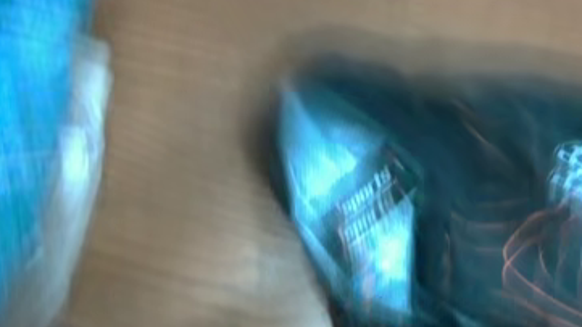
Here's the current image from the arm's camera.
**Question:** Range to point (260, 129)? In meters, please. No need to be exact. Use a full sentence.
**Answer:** Measured from the camera, point (260, 129) is 0.29m away.

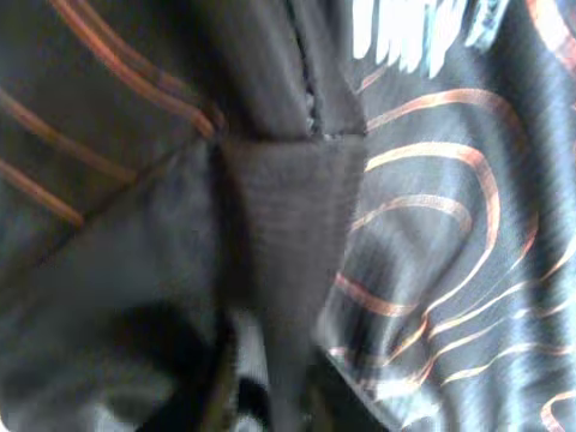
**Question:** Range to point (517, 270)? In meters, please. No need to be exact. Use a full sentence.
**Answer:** Measured from the camera, point (517, 270) is 0.11m away.

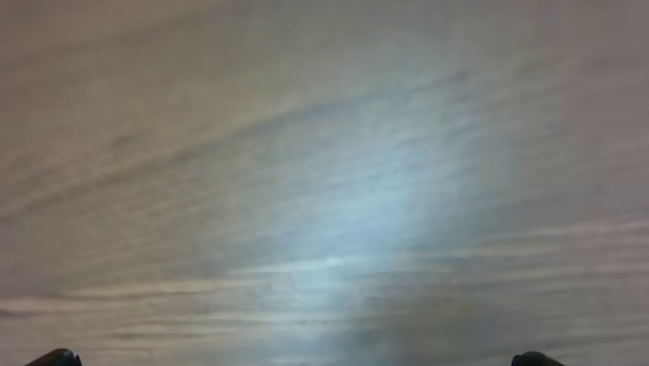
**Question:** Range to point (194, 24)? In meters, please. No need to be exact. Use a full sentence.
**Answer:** Measured from the camera, point (194, 24) is 0.38m away.

